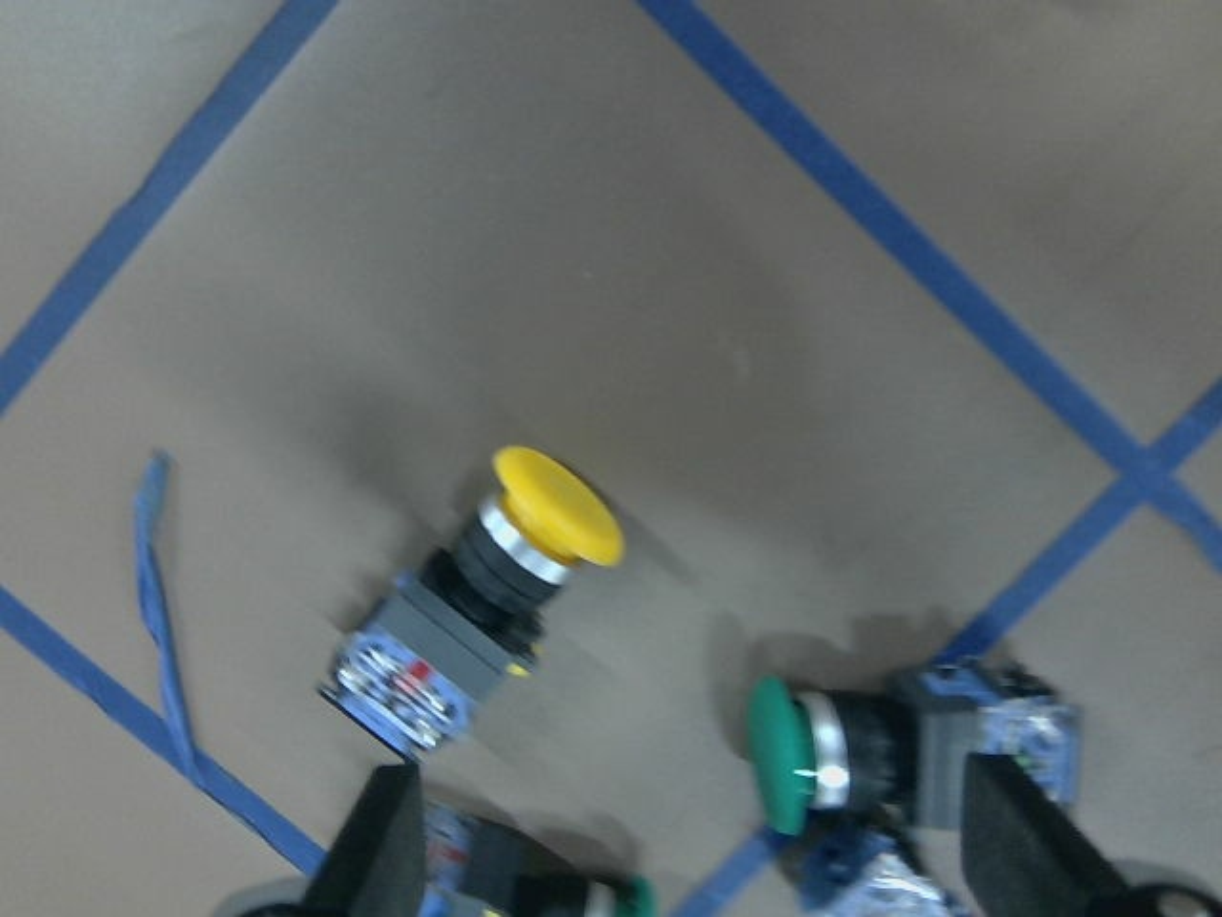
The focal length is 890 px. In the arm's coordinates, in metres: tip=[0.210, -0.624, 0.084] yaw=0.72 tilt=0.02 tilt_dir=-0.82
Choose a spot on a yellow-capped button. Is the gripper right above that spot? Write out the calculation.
Yellow-capped button: at (548, 505)
Spot straight below the gripper: (663, 628)
Gap right in the image ≈ -0.028 m
Gap up in the image ≈ 0.041 m
Image right, in the arm's axes = (cos(yaw), sin(yaw)) = (cos(0.72), sin(0.72)) = (0.752, 0.659)
Image up, in the arm's axes = (-sin(yaw), cos(yaw)) = (-0.659, 0.752)
Move = gap right · image right + gap up · image up = -0.028 · (0.752, 0.659) + 0.041 · (-0.659, 0.752) = (-0.048, 0.012) m
Target = tip + move = (0.210, -0.624) + (-0.048, 0.012) = (0.162, -0.612) m
Length of the move = √((-0.048)² + 0.012²) = 0.049 m
Lined up (within 0.02 m)? 0.049 ≥ 0.02, so no
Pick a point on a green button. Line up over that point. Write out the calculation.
Green button: at (778, 725)
Spot straight below the gripper: (663, 628)
Gap right in the image ≈ 0.027 m
Gap up in the image ≈ -0.016 m
Image right, in the arm's axes = (cos(yaw), sin(yaw)) = (cos(0.72), sin(0.72)) = (0.752, 0.659)
Image up, in the arm's axes = (-sin(yaw), cos(yaw)) = (-0.659, 0.752)
Move = gap right · image right + gap up · image up = 0.027 · (0.752, 0.659) + (-0.016) · (-0.659, 0.752) = (0.031, 0.006) m
Target = tip + move = (0.210, -0.624) + (0.031, 0.006) = (0.241, -0.618) m
Length of the move = √(0.031² + 0.006²) = 0.032 m
Already lined up (within 0.02 m)? 0.032 ≥ 0.02, so no
